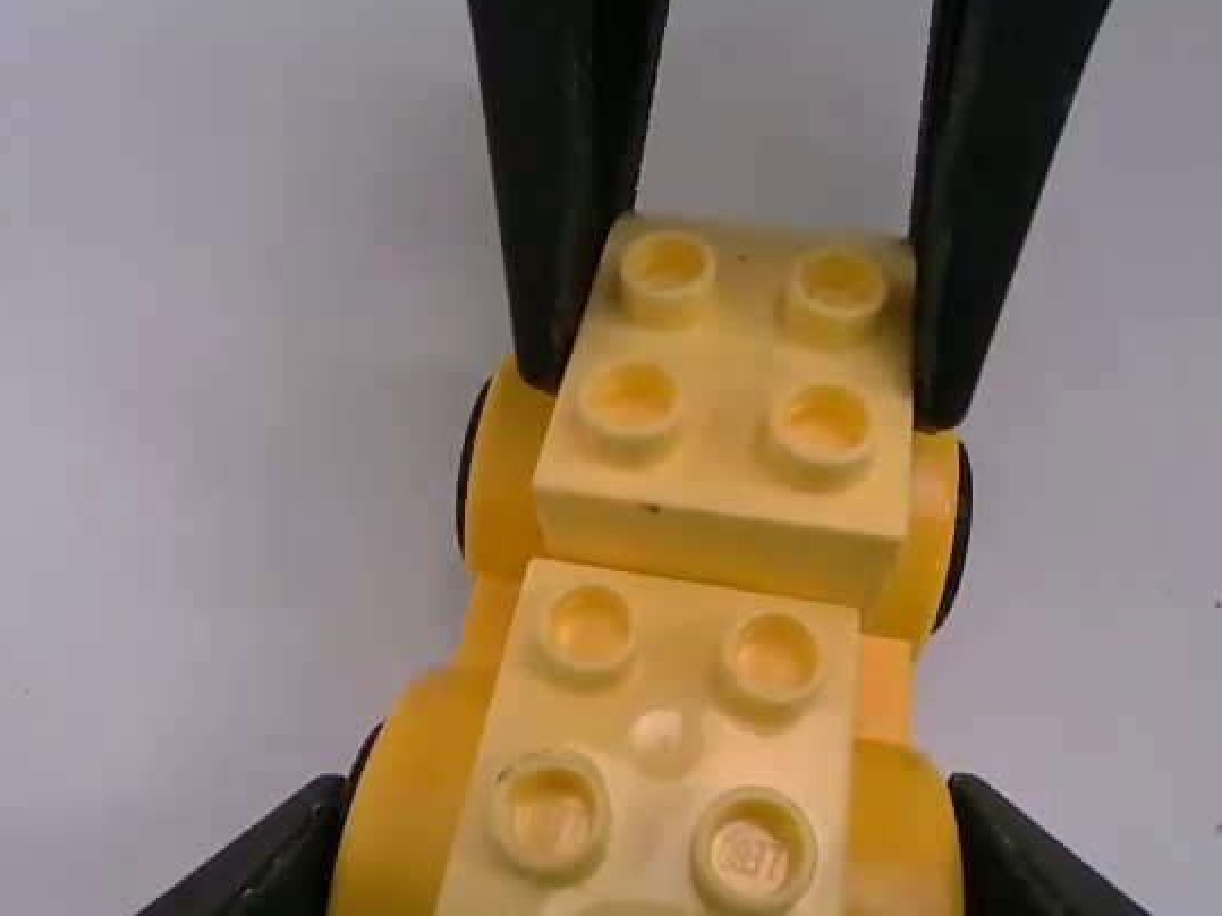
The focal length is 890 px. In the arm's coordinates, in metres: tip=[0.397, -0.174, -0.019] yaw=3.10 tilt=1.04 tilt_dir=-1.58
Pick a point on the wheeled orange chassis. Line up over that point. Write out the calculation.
Wheeled orange chassis: pixel (418, 885)
Going straight down, the gripper lands at: (633, 828)
Offset right in the image: about -0.018 m
Offset up in the image: about -0.009 m
Image right, in the arm's axes = (cos(yaw), sin(yaw)) = (cos(3.10), sin(3.10)) = (-0.999, 0.042)
Image up, in the arm's axes = (-sin(yaw), cos(yaw)) = (-0.042, -0.999)
Move = offset right * image right + offset up * image up = -0.018 * (-0.999, 0.042) + (-0.009) * (-0.042, -0.999) = (0.018, 0.008) m
Target = tip + move = (0.397, -0.174) + (0.018, 0.008) = (0.415, -0.166) m
Distance to move = sqrt(0.018^2 + 0.008^2) = 0.01970 m
Lined up to begin with (within 0.02 m)? 0.01970 < 0.02, so yes
